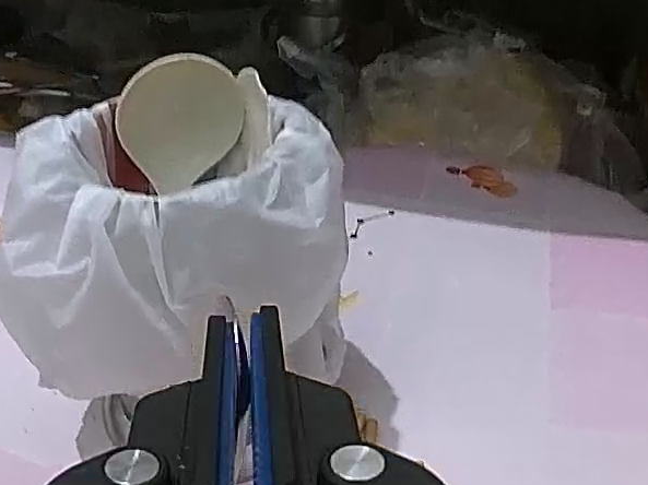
1. Pulling the thin white plastic bag at (107, 285) toward the side edge of the photo it's farthest from: left or right?
right
2. Which of the image's two halves, left or right, should you print if you want the part of the thin white plastic bag at (107, 285) in the print?
left
